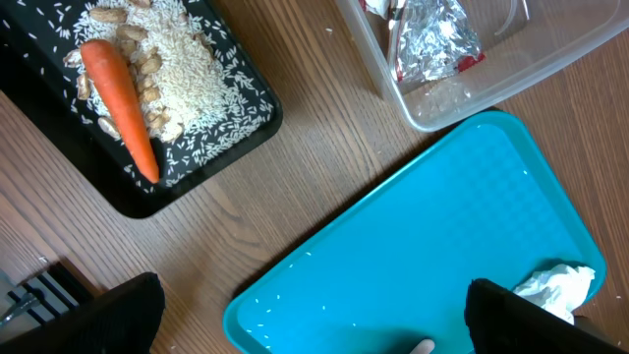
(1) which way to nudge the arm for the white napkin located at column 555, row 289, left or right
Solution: right
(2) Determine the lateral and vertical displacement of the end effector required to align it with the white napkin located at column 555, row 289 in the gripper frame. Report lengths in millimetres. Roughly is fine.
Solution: right 288 mm / down 214 mm
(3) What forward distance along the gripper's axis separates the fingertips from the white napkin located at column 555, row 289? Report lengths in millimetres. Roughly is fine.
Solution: 211 mm
